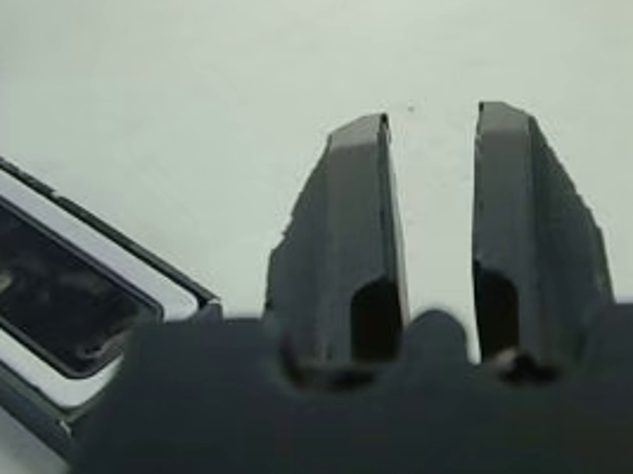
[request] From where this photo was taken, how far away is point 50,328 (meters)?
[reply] Its depth is about 0.203 m.
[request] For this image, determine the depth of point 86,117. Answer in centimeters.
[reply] Maybe 30.1 cm.
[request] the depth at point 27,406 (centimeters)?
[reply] Point 27,406 sits about 19.7 cm away.
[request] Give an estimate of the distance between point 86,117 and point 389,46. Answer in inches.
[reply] Somewhere around 5.6 in.
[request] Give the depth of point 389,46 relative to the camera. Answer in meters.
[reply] Somewhere near 0.346 m.
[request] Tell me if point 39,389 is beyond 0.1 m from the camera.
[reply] Yes
